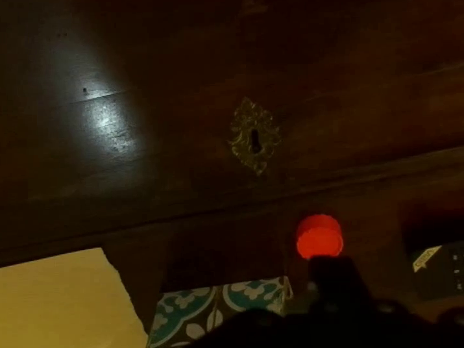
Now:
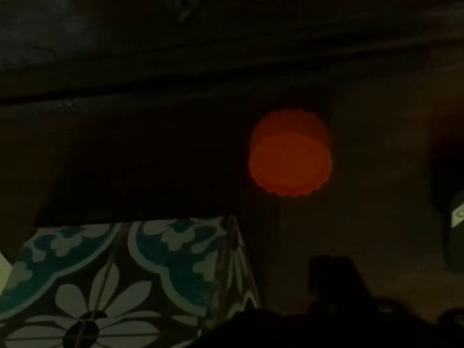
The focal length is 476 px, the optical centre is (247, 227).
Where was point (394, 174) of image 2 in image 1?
[381, 244]
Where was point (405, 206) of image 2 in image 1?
[391, 263]
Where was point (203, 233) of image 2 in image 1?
[269, 288]
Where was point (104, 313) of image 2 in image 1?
hidden
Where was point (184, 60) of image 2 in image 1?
[259, 193]
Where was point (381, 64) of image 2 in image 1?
[364, 188]
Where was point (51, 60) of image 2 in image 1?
[188, 198]
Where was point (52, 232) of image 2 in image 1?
[173, 294]
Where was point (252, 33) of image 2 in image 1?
[295, 178]
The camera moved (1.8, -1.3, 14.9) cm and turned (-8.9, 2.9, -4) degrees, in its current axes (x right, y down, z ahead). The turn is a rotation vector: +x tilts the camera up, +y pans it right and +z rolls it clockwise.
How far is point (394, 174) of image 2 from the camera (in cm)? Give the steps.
In image 1: (381, 244)
Lens distortion: small
With the camera's turn undone = (381, 244) rotated by (8.9, -2.9, 4) degrees = (357, 179)
Shift in x = 357 - 394 = -37 px
Pixels from centre = 357 - 247 = 110 px
Depth = (focal length * move right - pixels from centre * move ahead) / shift = (476 * 1.8 - 110 * 14.9) / (-37) = (856.8 - 1639) / (-37) = -782.2 / (-37) = 21.1 cm
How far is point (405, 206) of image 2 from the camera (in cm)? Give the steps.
In image 1: (391, 263)
Lens distortion: small
With the camera's turn undone = (391, 263) rotated by (8.9, -2.9, 4) degrees = (365, 198)
Shift in x = 365 - 405 = -40 px
Pixels from centre = 365 - 247 = 118 px
Depth = (focal length * move right - pixels from centre * move ahead) / shift = (476 * 1.8 - 118 * 14.9) / (-40) = (856.8 - 1758.2) / (-40) = -901.4 / (-40) = 22.5 cm
